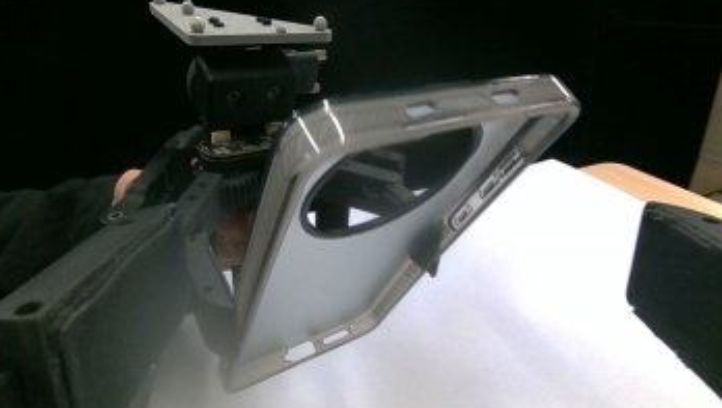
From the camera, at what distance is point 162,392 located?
0.33 meters

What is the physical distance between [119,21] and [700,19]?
4.461ft

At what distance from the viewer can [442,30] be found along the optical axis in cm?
122.1

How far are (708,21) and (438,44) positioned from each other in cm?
65.5

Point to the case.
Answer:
[364,251]

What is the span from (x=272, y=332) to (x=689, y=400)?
0.26 m

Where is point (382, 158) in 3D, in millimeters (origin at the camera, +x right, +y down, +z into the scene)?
(11, -22, 220)

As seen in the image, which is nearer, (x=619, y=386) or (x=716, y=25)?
(x=619, y=386)

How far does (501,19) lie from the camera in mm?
1280

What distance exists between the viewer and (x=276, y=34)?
0.604ft

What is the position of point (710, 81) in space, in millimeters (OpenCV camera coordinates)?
(873, -306, 1096)

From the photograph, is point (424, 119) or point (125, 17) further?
point (125, 17)

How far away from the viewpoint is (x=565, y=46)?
55.59 inches

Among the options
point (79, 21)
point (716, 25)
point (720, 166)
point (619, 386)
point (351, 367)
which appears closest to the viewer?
point (619, 386)

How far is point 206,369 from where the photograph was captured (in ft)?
1.13

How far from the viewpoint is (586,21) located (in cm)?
137.1

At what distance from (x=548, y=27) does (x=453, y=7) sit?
1.164 feet

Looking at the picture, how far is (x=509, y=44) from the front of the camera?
131.8 cm
